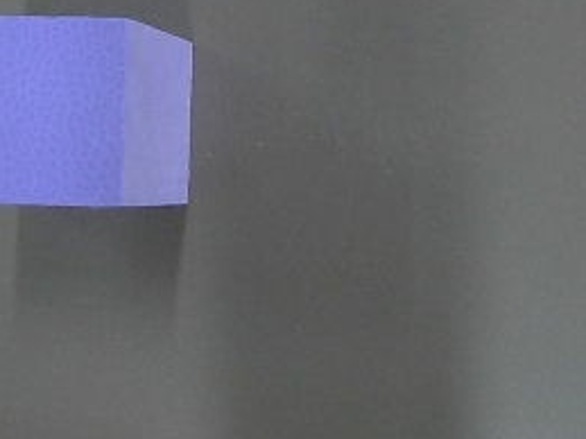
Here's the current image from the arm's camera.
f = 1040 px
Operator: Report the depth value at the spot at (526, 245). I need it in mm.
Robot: 376
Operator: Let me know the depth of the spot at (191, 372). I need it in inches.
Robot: 16.0
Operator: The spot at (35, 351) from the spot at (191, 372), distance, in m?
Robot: 0.061
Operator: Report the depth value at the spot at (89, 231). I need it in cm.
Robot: 41.4
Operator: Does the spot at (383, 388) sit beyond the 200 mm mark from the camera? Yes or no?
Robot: yes
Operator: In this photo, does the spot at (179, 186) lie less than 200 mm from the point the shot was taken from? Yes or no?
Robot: no
